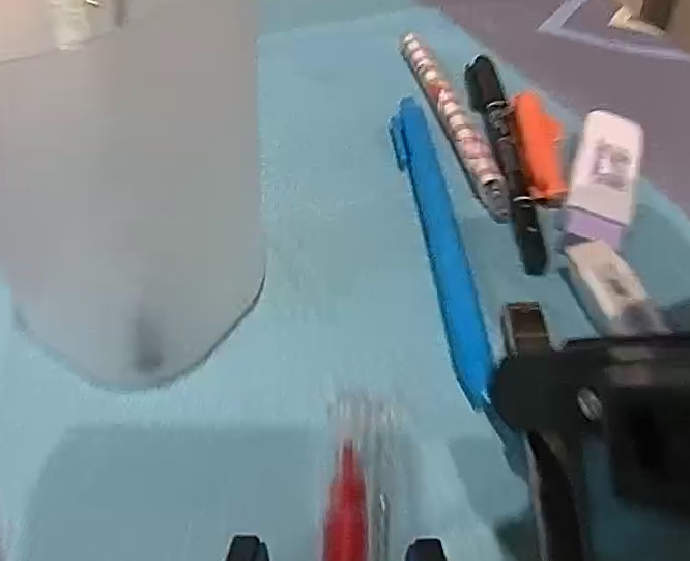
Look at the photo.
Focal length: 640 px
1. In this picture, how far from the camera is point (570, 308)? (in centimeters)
I'd say 18.3 cm.
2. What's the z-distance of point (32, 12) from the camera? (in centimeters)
Close to 13.0 cm.
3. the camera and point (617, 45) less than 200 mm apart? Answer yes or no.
no
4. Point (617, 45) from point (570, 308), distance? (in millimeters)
roughly 229 mm
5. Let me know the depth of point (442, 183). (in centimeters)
21.2 cm from the camera.
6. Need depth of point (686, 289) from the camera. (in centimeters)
That's 19.4 cm.
